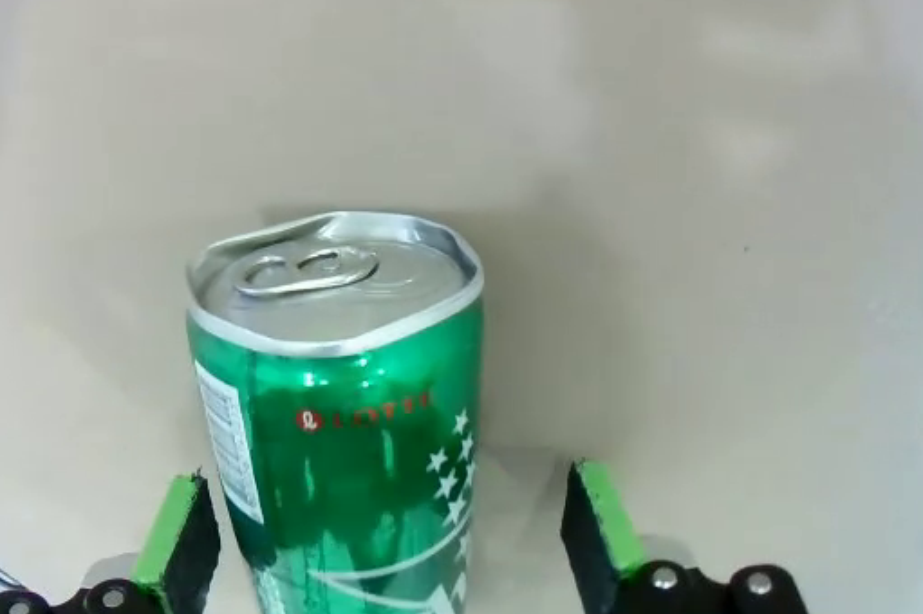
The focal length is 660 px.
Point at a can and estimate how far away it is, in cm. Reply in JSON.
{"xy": [335, 324], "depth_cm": 11.0}
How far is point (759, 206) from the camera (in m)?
0.12
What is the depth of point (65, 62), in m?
0.14
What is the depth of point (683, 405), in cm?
13.9
